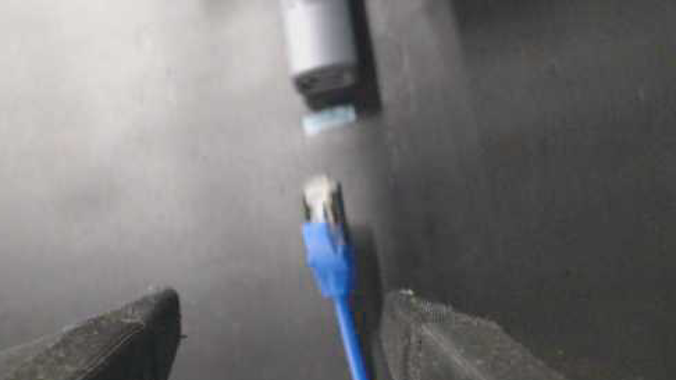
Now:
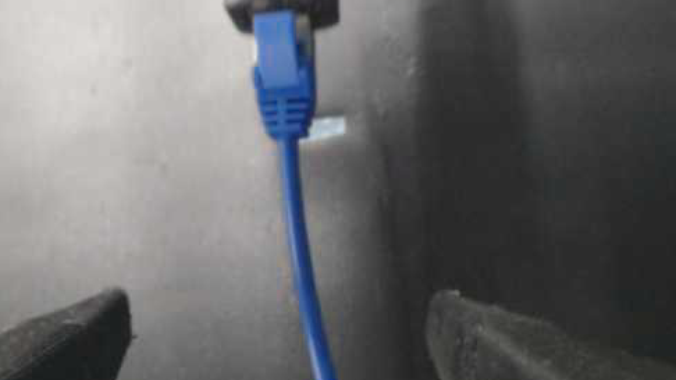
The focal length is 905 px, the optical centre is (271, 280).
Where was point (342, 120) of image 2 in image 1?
[352, 110]
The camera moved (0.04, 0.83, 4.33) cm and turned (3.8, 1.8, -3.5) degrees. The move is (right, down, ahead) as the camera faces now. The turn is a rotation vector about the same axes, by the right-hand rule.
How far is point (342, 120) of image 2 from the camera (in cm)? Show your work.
Same point in image 1: (352, 110)
Lens distortion: small
Without the rotation = (352, 110) rotated by (-3.8, -1.8, 3.5) degrees = (331, 176)
Disparity in y = 176 - 120 = 56 px
Pixels from centre = 176 - 280 = -104 px
Depth = (focal length * move down - pixels from centre * move ahead) / disparity = (905 * 0.83 - (-104) * 4.33) / 56 = (751.15 - (-450.32)) / 56 = 1201.47 / 56 = 21.5 cm
